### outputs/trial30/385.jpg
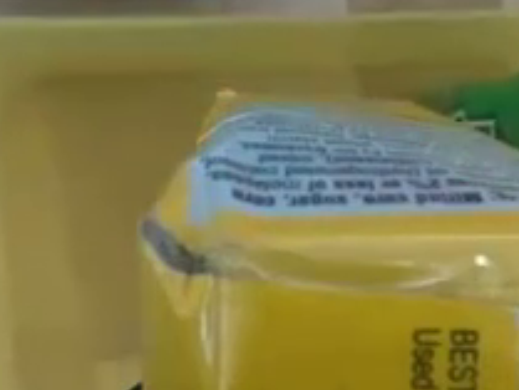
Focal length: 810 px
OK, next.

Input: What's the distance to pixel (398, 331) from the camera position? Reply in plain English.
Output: Roughly 60 mm.
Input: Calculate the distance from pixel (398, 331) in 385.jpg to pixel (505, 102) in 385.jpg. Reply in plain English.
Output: About 109 mm, straight-line.
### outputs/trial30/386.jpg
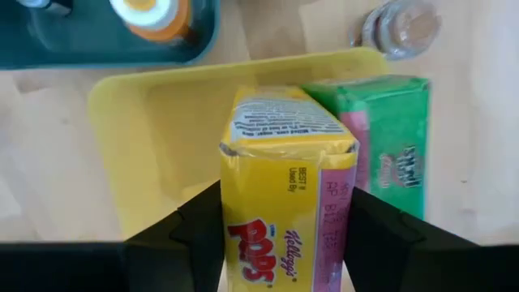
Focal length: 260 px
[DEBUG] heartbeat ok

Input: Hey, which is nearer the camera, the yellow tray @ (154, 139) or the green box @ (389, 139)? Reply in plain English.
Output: The green box is closer.
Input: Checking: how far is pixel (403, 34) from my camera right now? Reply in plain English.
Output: I'd say 166 mm.
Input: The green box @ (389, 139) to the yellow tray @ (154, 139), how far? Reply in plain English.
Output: Roughly 188 mm.
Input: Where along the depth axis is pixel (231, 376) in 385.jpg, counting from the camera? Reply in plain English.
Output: The depth is 61 mm.
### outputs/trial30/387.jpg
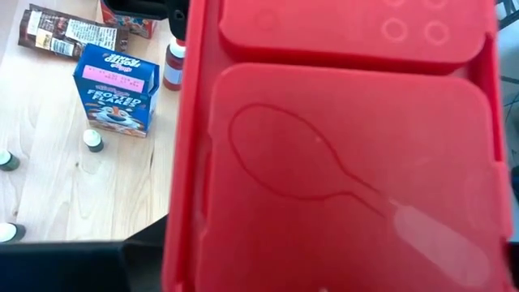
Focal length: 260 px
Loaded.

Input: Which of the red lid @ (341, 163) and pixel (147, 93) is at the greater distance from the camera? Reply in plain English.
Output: It's pixel (147, 93).
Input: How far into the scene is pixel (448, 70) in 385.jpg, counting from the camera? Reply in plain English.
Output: Looks like 239 mm.
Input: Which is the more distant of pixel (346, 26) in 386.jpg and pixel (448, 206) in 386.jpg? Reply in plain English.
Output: Pixel (448, 206) in 386.jpg, I'd say.
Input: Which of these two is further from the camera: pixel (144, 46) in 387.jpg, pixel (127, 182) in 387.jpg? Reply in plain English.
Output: The farther one is pixel (144, 46) in 387.jpg.
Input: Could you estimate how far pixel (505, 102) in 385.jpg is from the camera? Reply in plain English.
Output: About 158 mm.
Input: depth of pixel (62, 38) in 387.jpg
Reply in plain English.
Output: Close to 361 mm.
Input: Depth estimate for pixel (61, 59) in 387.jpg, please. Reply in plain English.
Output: Roughly 369 mm.
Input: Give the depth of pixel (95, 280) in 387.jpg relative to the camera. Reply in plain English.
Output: Pixel (95, 280) in 387.jpg sits about 33 mm away.
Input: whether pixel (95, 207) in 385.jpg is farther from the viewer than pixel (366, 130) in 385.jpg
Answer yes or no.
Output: Yes
